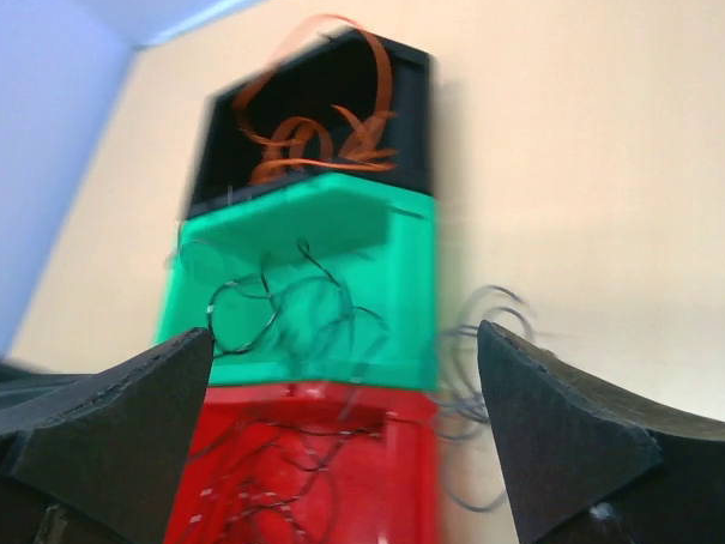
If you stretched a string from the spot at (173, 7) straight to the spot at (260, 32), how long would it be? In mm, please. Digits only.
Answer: 236
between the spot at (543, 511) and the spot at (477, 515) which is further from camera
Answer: spot at (477, 515)
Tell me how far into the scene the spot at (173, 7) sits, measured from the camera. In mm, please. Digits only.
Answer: 680
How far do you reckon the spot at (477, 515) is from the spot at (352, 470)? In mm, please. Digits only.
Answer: 78
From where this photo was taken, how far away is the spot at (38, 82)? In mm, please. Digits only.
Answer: 662
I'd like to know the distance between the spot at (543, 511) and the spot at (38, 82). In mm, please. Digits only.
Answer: 816
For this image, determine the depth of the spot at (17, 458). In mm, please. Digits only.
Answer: 65
